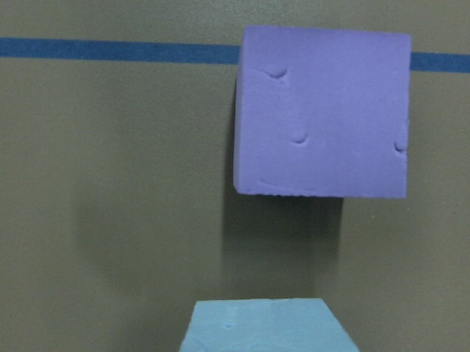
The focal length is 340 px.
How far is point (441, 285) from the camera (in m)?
0.19
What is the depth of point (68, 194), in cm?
17.6
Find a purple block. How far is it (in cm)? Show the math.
Location: (323, 110)
Edge pixels: (319, 196), (324, 29)
Apparent size = sqrt((324 - 319)**2 + (196 - 29)**2) = 167 px
Actual size ~ 6.0 cm
Distance from the camera = focal length * actual size / apparent size = 340 * 6.0 / 167 = 12.2 cm
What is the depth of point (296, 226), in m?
0.18
